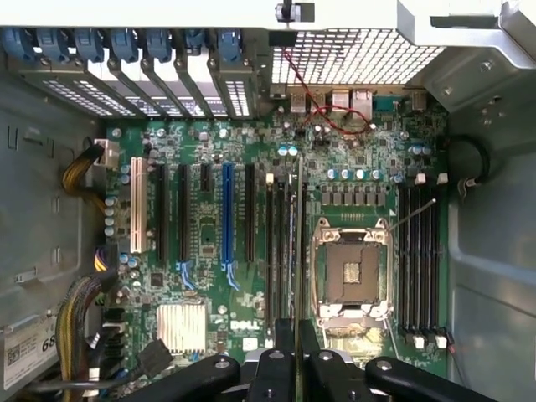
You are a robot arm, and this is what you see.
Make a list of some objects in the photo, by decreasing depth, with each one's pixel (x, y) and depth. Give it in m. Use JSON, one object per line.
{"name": "green motherboard", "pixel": [222, 230], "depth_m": 0.311}
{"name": "black memory slot", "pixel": [435, 209], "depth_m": 0.310}
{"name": "black memory slot", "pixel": [425, 234], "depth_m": 0.309}
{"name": "black memory slot", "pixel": [303, 287], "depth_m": 0.309}
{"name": "black memory slot", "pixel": [404, 258], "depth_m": 0.309}
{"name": "black memory slot", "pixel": [414, 203], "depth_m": 0.308}
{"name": "black memory slot", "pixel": [280, 196], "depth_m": 0.308}
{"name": "black memory slot", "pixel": [270, 196], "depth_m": 0.307}
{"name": "black expansion slot", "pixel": [205, 169], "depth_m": 0.304}
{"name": "black memory slot", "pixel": [249, 188], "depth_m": 0.303}
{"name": "blue expansion slot", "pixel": [227, 257], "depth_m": 0.302}
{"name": "black memory slot", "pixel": [183, 184], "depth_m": 0.301}
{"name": "black memory slot", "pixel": [162, 209], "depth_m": 0.300}
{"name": "red wire", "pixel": [319, 110], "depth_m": 0.299}
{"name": "white expansion slot", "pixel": [138, 165], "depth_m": 0.295}
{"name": "blue expansion slot", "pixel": [184, 267], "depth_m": 0.295}
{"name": "black cable connector", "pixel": [155, 358], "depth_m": 0.260}
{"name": "yellow black cable bundle", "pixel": [72, 177], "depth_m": 0.241}
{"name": "yellow black cable bundle", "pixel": [71, 345], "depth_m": 0.229}

